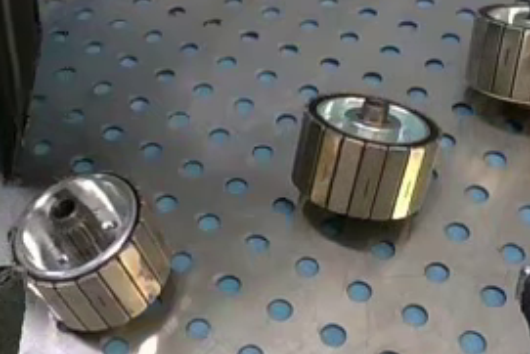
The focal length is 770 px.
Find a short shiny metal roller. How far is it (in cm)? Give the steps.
Position in the image: (368, 149)
Endpoints: (300, 143), (431, 172)
Size in pixels = √((431 - 300)² + (172 - 143)²) = 134 px
Real size ≈ 3.6 cm
Depth = focal length × real size / size in pixels = 770 × 3.6 / 134 = 20.7 cm
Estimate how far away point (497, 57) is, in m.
0.228
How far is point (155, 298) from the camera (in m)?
0.207
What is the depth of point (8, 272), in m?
0.100
